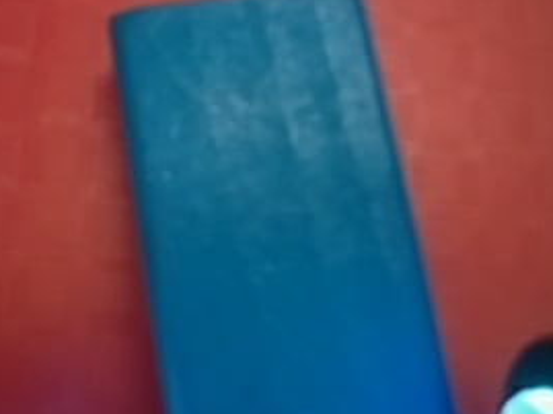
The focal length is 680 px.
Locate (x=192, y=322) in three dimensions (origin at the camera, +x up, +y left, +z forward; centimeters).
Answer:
(-1.2, 0.9, 7.0)

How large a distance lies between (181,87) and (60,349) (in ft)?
0.12

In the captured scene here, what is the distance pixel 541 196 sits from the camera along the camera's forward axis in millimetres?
97

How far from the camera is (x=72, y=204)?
0.09 metres

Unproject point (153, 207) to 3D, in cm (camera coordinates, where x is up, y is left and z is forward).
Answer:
(0.0, 1.3, 7.1)

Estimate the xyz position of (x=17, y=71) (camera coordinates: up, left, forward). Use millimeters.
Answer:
(18, 34, 88)

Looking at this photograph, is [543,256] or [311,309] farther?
[543,256]

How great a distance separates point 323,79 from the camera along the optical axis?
0.07 meters

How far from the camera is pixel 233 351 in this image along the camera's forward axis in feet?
0.23

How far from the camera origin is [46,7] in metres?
0.09

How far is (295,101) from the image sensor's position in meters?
0.07

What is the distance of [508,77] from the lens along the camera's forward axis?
0.322ft

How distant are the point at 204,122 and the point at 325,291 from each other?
0.073ft

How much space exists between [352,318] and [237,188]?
0.060 ft

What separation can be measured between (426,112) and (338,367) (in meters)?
0.04

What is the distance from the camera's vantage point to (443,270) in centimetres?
9.4

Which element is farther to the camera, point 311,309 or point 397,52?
point 397,52

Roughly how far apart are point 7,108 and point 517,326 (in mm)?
75

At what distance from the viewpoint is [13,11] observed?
0.291 ft
